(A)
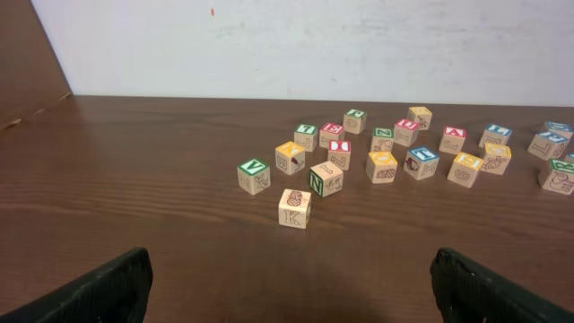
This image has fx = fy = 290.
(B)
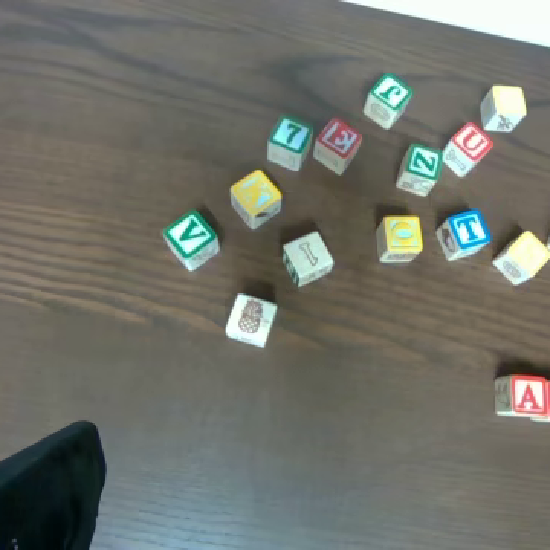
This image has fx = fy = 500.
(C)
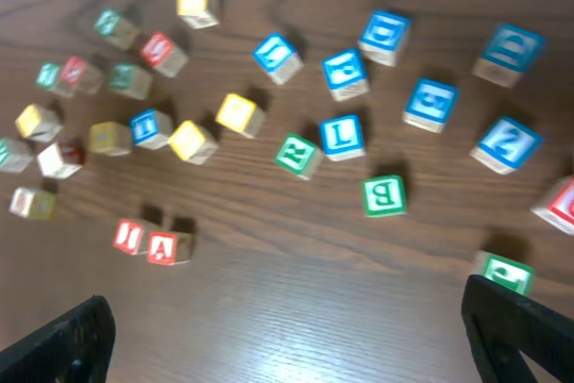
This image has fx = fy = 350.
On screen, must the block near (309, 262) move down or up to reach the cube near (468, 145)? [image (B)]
up
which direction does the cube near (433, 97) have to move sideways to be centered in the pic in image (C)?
left
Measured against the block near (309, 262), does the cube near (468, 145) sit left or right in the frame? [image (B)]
right
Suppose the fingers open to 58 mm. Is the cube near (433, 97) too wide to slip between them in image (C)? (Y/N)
N.
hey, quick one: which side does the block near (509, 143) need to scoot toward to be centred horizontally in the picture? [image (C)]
left
